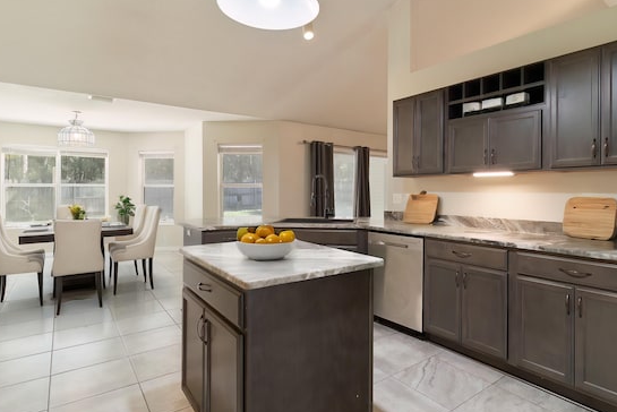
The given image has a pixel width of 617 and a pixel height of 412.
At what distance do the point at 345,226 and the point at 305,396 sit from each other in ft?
6.43

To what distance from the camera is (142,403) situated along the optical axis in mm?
2143

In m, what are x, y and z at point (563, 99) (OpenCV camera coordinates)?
(1.76, -0.74, 2.27)

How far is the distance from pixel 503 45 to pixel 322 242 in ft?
7.93

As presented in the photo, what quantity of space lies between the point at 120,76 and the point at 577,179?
4.67m

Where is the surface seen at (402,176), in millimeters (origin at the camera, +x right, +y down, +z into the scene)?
(962, -307, 3462)

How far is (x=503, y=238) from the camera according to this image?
2.38 metres

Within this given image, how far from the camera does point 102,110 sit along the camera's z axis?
5401 millimetres

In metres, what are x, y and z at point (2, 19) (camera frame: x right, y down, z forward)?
(-2.70, -1.66, 3.20)

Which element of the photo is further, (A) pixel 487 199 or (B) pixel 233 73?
(B) pixel 233 73

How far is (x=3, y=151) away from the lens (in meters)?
6.27

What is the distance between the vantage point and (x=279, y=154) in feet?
19.4

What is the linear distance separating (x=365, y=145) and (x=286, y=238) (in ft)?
18.1

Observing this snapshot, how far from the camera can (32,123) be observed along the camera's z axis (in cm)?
639

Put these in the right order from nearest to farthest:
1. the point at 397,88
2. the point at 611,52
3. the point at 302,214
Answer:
the point at 611,52, the point at 397,88, the point at 302,214

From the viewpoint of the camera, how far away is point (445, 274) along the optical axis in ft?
8.65

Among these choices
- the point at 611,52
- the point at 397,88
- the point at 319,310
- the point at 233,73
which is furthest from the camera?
the point at 233,73

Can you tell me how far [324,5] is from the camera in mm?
3573

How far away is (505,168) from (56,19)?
13.7ft

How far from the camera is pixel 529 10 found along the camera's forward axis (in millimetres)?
3743

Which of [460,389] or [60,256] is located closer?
[460,389]

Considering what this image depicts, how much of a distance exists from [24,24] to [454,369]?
466cm

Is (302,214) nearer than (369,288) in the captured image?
No
